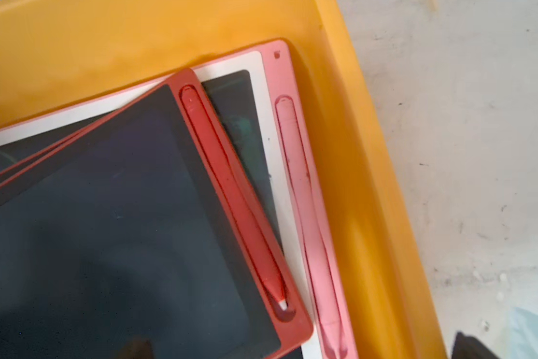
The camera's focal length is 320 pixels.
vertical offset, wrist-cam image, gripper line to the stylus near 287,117 up by 0.030 meters
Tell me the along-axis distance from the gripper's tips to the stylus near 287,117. 0.107 meters
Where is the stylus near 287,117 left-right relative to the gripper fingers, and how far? left by 0.010 meters
